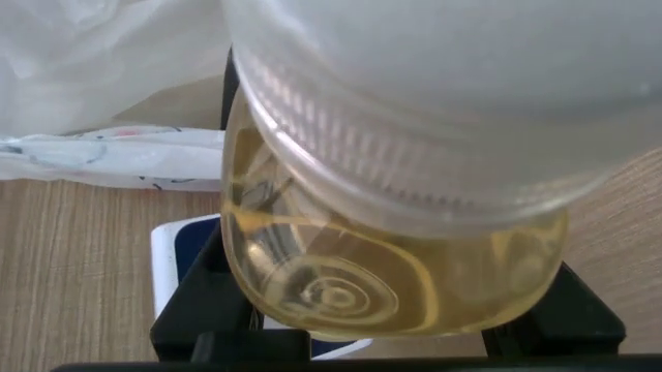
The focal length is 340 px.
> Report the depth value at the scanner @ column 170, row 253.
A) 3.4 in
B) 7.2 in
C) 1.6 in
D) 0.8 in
B) 7.2 in
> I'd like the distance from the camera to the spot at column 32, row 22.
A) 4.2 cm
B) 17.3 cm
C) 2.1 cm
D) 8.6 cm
B) 17.3 cm
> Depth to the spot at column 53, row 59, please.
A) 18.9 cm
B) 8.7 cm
A) 18.9 cm
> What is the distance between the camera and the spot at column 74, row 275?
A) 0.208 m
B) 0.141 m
A) 0.208 m
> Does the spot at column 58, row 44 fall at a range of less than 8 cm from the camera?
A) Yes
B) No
B) No
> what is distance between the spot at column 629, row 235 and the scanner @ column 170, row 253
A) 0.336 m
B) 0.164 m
A) 0.336 m
